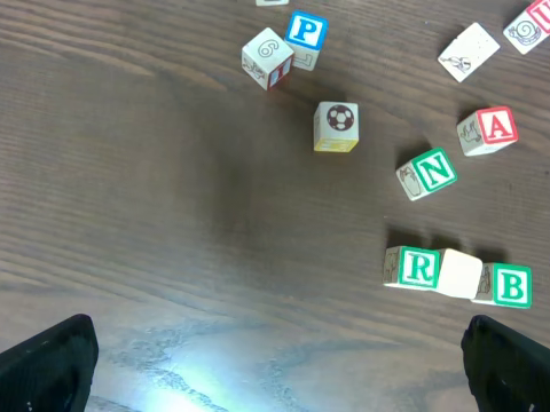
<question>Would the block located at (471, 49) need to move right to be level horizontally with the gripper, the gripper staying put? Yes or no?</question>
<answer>No.</answer>
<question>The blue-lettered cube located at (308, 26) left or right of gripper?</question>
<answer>right</answer>
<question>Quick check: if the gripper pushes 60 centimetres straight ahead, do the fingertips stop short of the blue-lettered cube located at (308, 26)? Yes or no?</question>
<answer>No.</answer>
